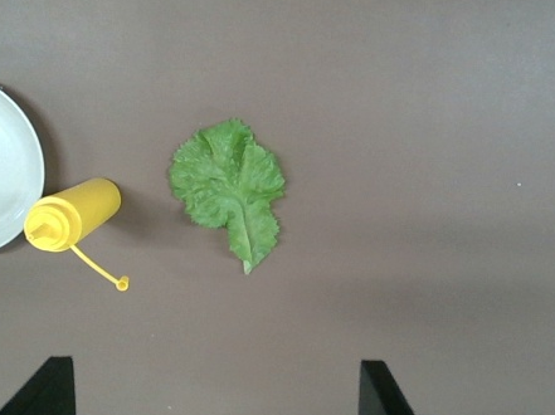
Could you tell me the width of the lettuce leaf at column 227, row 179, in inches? About 5.6 inches, judging by the image.
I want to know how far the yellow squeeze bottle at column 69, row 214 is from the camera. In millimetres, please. About 406 millimetres from the camera.
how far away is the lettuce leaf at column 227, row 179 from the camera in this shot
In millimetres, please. 527 millimetres or so.
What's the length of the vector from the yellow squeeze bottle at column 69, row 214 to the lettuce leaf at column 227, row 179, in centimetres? Close to 17.8 centimetres.
